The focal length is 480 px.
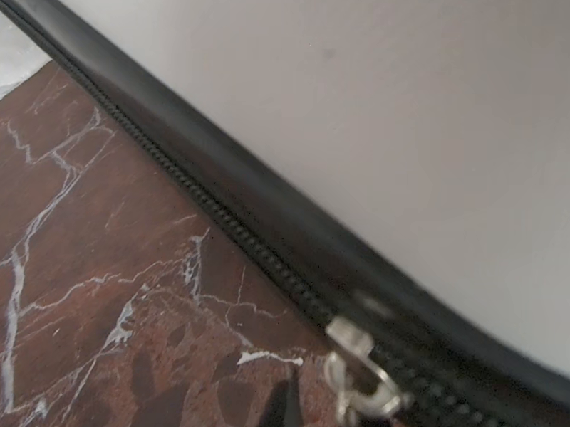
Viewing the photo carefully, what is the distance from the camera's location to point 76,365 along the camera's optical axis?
22.9 cm

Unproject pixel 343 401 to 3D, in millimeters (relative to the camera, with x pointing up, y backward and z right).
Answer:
(-27, -81, 10)

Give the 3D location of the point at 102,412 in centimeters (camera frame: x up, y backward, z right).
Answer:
(-7.2, -21.4, -7.2)

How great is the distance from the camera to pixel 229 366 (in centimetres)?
20.4

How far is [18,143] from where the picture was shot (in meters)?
0.325

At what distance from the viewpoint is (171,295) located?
9.04 inches

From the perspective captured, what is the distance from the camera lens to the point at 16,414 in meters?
0.228

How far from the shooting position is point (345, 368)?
0.254 ft

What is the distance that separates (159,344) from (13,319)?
85mm

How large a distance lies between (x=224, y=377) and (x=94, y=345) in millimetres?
66

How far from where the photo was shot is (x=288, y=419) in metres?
0.085

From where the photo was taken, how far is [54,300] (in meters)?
0.251

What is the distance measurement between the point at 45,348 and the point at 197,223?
83 mm

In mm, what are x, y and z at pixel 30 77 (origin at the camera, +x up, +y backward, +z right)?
(96, -361, -187)

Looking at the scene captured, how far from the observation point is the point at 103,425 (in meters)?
0.212
